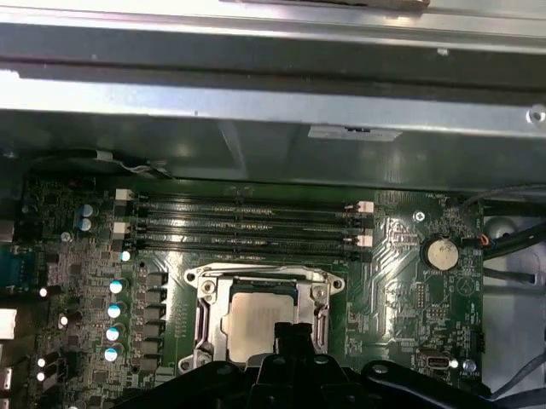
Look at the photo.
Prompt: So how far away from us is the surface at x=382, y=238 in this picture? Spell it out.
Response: twenty-two centimetres

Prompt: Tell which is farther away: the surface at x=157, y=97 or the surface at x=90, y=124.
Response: the surface at x=90, y=124

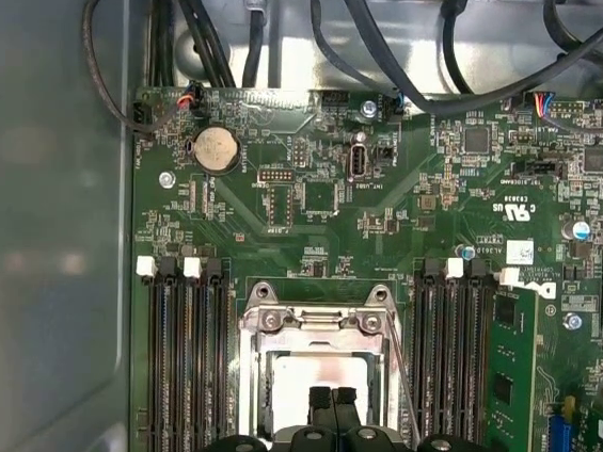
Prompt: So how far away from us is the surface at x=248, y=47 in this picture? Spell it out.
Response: twenty-two centimetres

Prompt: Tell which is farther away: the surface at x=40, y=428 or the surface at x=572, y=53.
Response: the surface at x=572, y=53

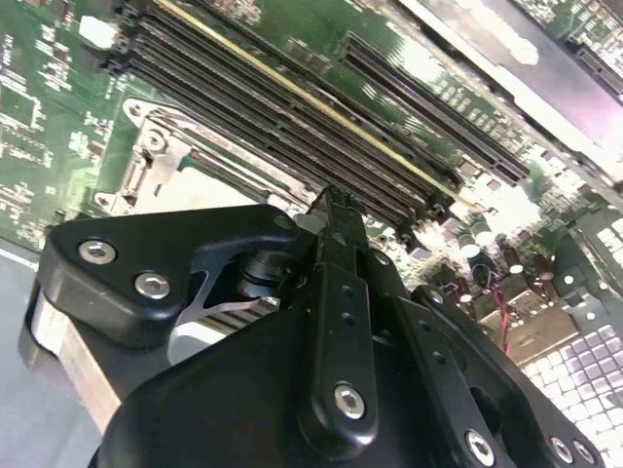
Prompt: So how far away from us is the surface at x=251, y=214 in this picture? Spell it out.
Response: eleven centimetres

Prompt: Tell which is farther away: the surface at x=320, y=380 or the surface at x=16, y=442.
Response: the surface at x=16, y=442

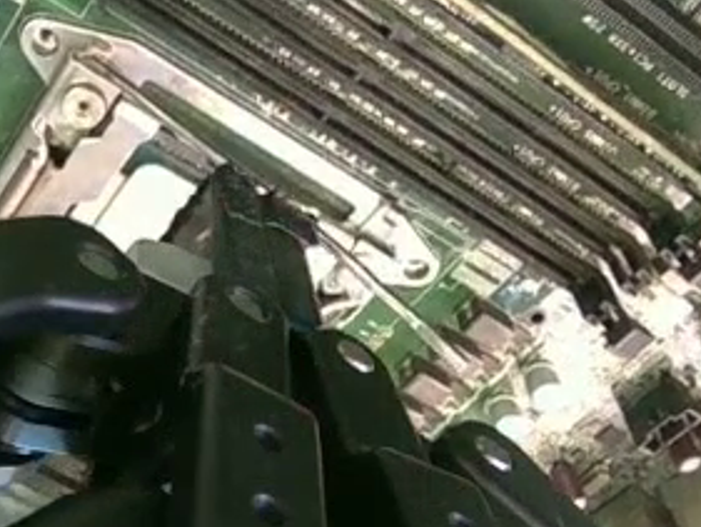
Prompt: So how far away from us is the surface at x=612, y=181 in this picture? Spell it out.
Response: twenty-one centimetres

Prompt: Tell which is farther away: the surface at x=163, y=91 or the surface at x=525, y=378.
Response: the surface at x=525, y=378

